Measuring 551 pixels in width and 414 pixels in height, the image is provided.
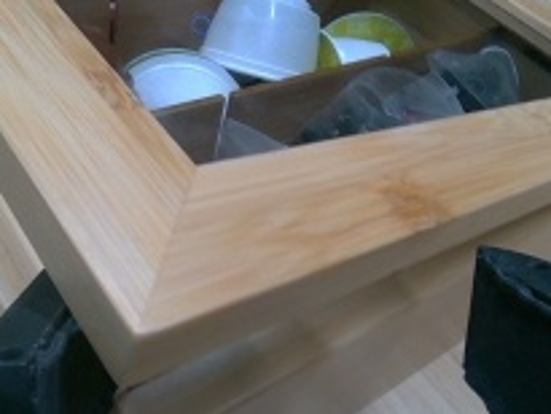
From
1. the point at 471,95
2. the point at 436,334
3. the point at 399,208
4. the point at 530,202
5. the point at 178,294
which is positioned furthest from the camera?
the point at 471,95

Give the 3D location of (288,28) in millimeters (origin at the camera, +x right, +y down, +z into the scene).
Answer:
(4, -64, 215)

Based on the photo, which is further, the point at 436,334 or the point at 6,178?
the point at 436,334

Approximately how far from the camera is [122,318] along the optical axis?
0.201 feet

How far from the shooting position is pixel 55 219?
0.069m

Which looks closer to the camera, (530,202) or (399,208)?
(399,208)

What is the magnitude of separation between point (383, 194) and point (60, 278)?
0.049 m

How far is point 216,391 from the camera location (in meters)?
0.105

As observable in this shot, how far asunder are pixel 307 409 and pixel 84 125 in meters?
0.093

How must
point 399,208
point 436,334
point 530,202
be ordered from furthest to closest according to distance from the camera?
point 436,334, point 530,202, point 399,208

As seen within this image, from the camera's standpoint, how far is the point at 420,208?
92 mm

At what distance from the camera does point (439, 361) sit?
214mm

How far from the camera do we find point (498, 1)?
249 mm

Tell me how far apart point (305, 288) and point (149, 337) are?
2.3 cm

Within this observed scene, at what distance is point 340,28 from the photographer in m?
0.258

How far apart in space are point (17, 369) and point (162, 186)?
0.030 m

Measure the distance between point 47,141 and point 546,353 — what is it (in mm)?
72

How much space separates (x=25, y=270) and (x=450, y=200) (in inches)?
2.77

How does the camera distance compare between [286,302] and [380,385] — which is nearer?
[286,302]

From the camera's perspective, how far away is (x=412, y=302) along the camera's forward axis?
0.123 metres

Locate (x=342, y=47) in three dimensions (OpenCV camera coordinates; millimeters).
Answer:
(25, -60, 227)

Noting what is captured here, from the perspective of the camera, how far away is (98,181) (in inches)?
2.94

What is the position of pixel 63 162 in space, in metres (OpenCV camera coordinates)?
(-0.028, -0.006, 0.075)
